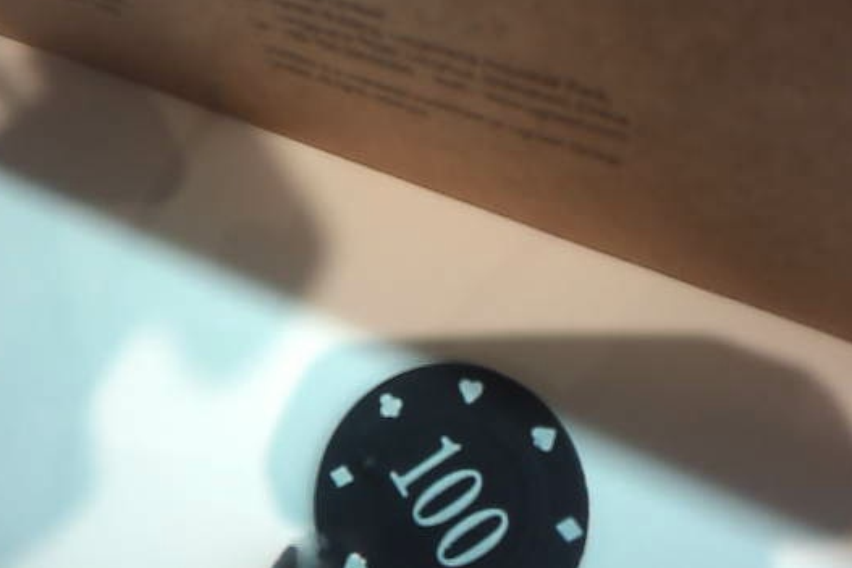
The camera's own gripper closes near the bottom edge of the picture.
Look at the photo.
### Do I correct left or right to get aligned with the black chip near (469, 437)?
Right

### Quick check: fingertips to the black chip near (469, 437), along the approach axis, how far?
10 mm

